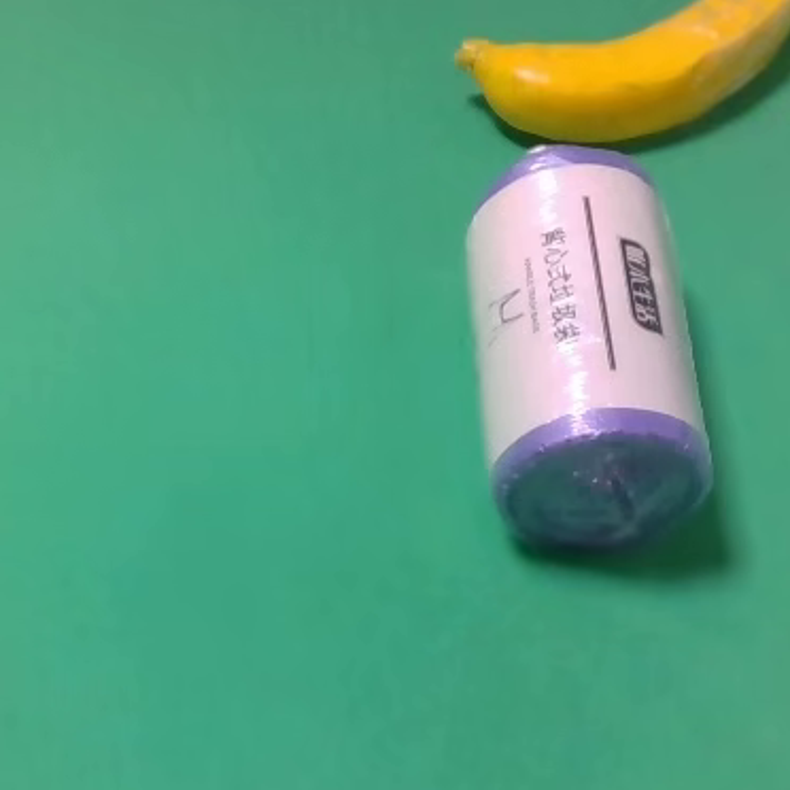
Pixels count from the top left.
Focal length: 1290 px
Not the length, the width: how wide is the can in m? Use a full sentence. -> Width-wise, the can comes in at 0.061 metres.
Checking: how far is the can from my camera right now in m? Use a full sentence. -> Looking through the camera, the can is about 0.367 metres away.
Give me the range from the camera to the banana. Give it in m. Use a full sentence. -> Measured from the camera, the banana is 0.479 metres away.
